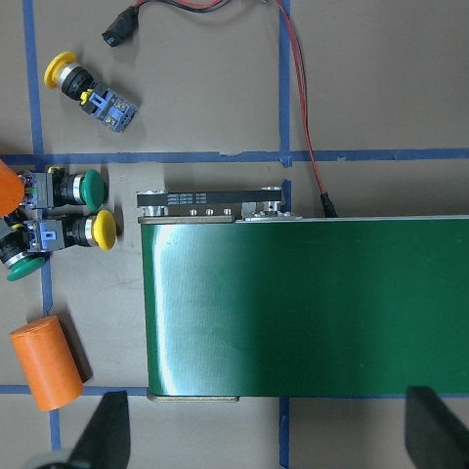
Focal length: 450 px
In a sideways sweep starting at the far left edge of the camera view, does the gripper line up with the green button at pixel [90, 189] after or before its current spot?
before

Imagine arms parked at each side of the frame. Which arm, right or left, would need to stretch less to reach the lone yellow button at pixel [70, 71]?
left

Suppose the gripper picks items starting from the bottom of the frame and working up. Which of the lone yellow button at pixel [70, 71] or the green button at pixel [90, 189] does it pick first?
the green button

